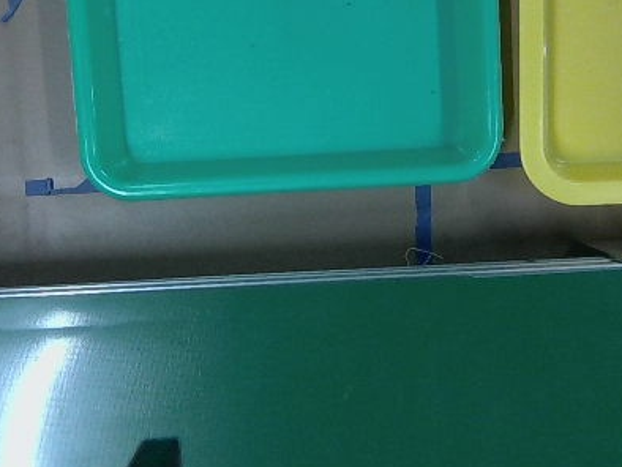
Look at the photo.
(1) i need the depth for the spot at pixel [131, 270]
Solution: 47.6 centimeters
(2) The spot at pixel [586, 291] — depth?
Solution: 40.1 centimeters
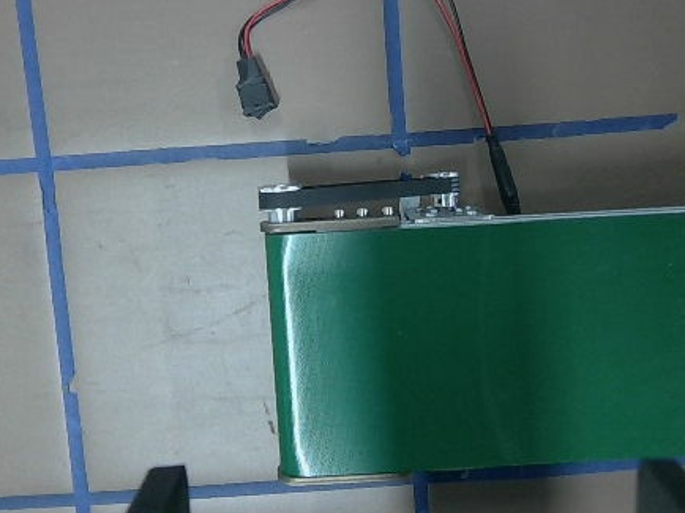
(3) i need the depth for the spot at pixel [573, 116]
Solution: 48.4 centimeters
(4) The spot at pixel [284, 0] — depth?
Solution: 47.0 centimeters
